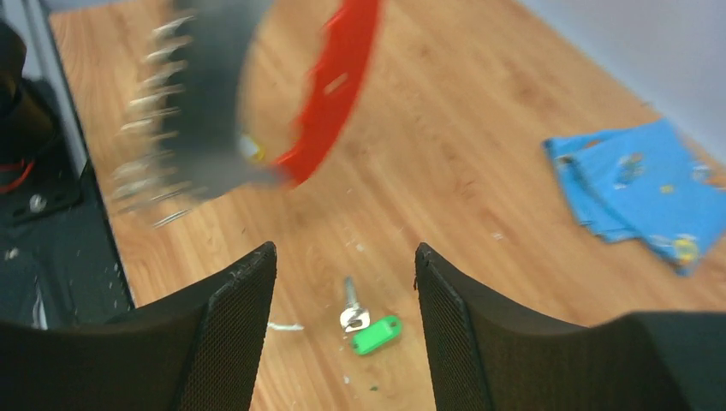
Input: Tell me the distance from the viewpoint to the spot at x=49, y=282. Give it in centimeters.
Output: 33.4
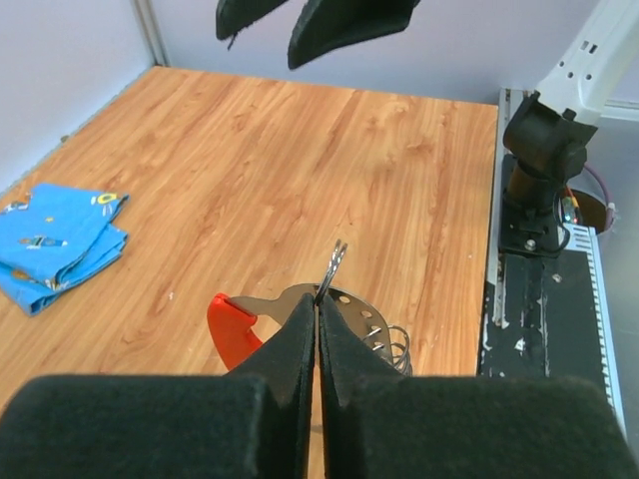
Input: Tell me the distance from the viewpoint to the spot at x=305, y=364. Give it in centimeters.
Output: 8.7
